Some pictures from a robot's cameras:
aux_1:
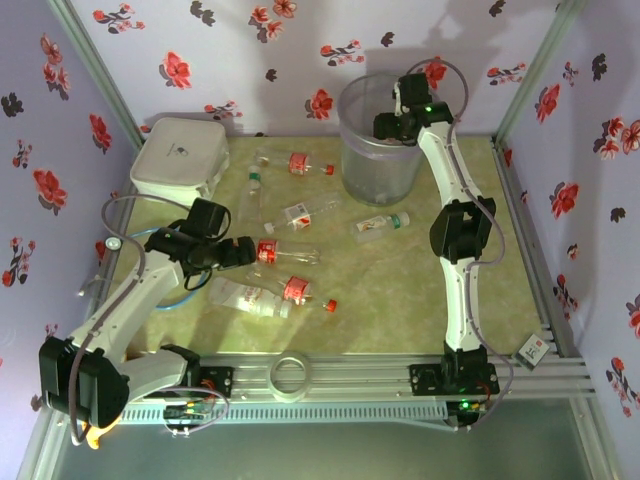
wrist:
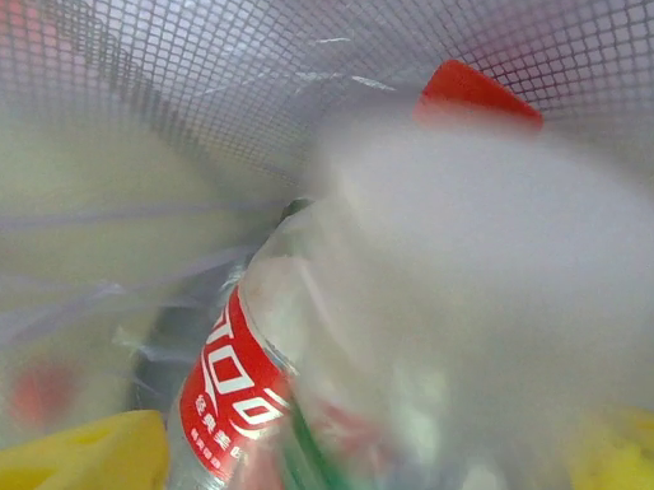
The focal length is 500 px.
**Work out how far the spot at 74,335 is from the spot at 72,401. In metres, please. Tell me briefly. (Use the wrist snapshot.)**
~0.040 m

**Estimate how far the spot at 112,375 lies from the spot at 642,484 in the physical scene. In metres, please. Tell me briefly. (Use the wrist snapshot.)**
Straight line: 0.280 m.

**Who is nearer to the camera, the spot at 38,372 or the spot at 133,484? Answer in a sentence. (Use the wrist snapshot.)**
It's the spot at 133,484.

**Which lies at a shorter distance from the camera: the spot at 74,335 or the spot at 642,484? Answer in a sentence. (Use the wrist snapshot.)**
It looks like the spot at 642,484 is nearer.

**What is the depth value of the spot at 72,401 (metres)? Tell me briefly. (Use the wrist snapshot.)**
About 0.291 m from the camera.

